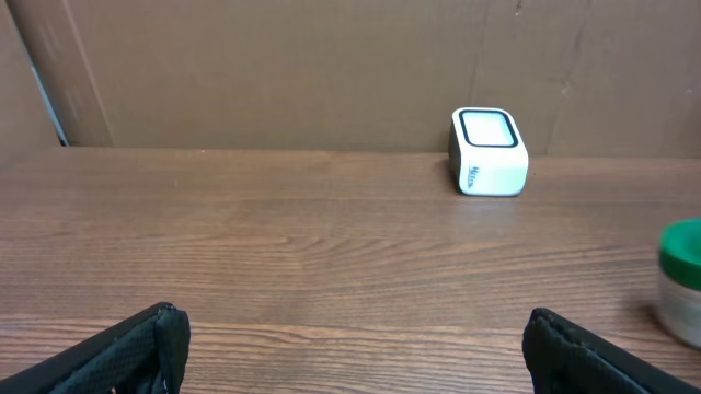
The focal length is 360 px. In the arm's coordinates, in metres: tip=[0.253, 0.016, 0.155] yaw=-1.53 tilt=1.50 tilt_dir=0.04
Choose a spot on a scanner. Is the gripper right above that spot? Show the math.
Scanner: at (490, 151)
Where the gripper would land: below the picture
Error right in the picture ≈ 0.188 m
Error up in the picture ≈ 0.376 m
Picture right, in the arm's axes = (cos(yaw), sin(yaw)) = (cos(-1.53), sin(-1.53)) = (0.041, -0.999)
Picture up, in the arm's axes = (-sin(yaw), cos(yaw)) = (0.999, 0.041)
Move = error right · picture right + error up · picture up = 0.188 · (0.041, -0.999) + 0.376 · (0.999, 0.041) = (0.383, -0.172) m
New position = tip + move = (0.253, 0.016) + (0.383, -0.172) = (0.636, -0.156) m
Length of the move = √(0.383² + (-0.172)²) = 0.420 m
Lined up (within 0.02 m)? 0.420 ≥ 0.02, so no
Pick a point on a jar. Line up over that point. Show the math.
Jar: at (681, 278)
Where the gripper would land: below the picture
Error right in the picture ≈ 0.253 m
Error up in the picture ≈ 0.135 m
Picture right, in the arm's axes = (cos(yaw), sin(yaw)) = (cos(-1.53), sin(-1.53)) = (0.041, -0.999)
Picture up, in the arm's axes = (-sin(yaw), cos(yaw)) = (0.999, 0.041)
Move = error right · picture right + error up · picture up = 0.253 · (0.041, -0.999) + 0.135 · (0.999, 0.041) = (0.145, -0.247) m
New position = tip + move = (0.253, 0.016) + (0.145, -0.247) = (0.398, -0.231) m
Length of the move = √(0.145² + (-0.247)²) = 0.286 m
Lined up already (within 0.02 m)? 0.286 ≥ 0.02, so no
